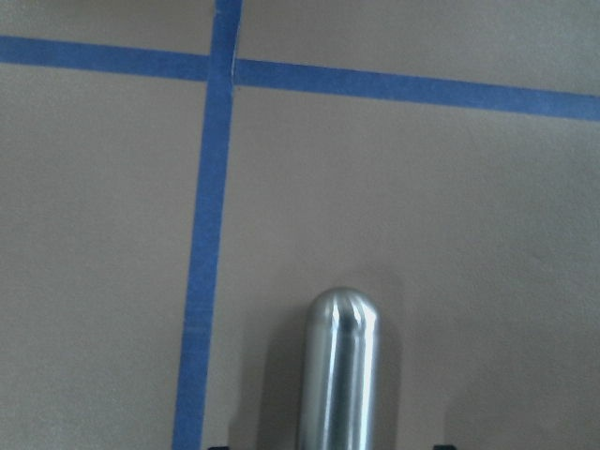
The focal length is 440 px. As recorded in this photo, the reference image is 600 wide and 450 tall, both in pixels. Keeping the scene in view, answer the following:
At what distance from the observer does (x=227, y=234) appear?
15.6 cm

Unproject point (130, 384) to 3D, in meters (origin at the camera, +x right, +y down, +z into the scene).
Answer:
(-0.059, 0.055, 0.151)

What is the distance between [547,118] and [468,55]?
0.126 ft

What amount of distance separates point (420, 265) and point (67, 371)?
13.0 cm

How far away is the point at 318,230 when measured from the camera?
158mm

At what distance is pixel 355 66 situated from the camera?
16.2 cm

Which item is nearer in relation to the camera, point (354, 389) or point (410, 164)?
point (354, 389)

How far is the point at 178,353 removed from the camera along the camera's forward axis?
15.3 cm

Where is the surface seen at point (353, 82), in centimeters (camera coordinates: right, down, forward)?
(2.0, -5.4, 16.1)

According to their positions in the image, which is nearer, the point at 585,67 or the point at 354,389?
the point at 354,389

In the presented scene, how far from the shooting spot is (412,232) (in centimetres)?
15.9

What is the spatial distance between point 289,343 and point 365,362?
0.028m

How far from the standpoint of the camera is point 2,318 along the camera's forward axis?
0.494 feet

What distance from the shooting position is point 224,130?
0.518ft

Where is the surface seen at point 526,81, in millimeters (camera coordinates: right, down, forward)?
(85, -55, 164)

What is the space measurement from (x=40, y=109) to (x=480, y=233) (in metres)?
0.165

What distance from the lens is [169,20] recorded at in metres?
0.159

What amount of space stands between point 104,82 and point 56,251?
6.3cm

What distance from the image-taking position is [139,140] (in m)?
0.156

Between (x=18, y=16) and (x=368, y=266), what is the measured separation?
156mm
